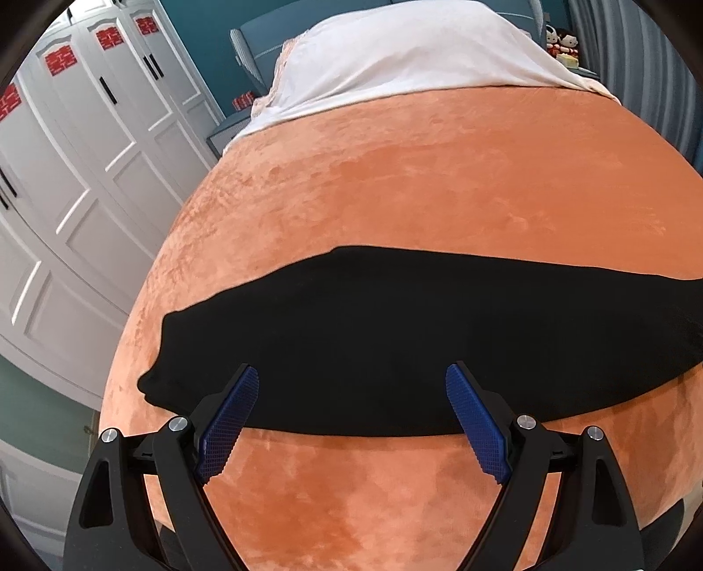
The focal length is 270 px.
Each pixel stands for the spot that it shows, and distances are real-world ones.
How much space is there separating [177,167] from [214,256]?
1351 millimetres

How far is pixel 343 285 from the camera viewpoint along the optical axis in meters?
0.34

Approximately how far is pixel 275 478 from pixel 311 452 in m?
0.05

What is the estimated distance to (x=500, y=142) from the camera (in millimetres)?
449

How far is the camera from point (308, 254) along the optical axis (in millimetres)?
406

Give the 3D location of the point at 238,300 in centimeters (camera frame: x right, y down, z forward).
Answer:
(-17.1, 0.7, 37.9)

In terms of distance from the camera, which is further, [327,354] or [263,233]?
[263,233]

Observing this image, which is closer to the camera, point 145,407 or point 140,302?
point 145,407

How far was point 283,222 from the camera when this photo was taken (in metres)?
0.48

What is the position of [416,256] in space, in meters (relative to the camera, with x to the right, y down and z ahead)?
(0.080, -0.049, 0.335)

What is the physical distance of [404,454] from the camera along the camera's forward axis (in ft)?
0.72

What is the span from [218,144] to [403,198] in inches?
71.56

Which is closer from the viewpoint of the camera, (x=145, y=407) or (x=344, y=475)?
(x=344, y=475)

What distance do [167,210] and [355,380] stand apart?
1.55 metres

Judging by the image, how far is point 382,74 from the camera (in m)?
0.75

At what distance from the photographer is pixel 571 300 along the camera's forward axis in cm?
23.9

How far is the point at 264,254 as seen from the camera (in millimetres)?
440

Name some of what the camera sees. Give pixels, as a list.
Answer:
- white wardrobe [79,185]
